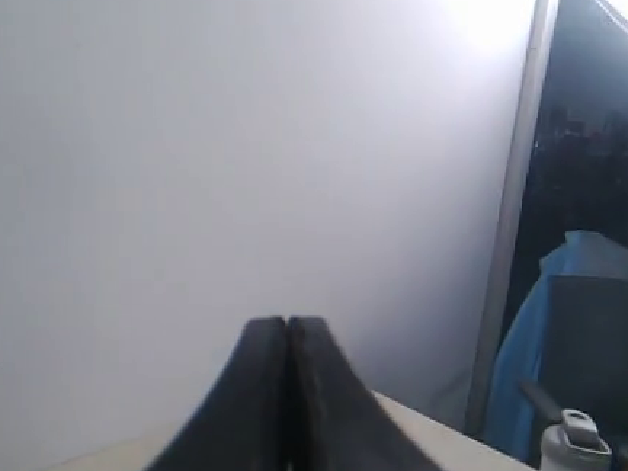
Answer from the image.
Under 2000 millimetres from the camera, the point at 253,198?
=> yes
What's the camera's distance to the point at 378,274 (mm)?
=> 1369 millimetres
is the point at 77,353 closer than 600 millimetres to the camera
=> no
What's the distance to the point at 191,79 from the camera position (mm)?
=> 924 millimetres
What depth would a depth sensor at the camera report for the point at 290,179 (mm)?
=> 1117 millimetres
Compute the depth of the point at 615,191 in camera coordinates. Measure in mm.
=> 3570 millimetres
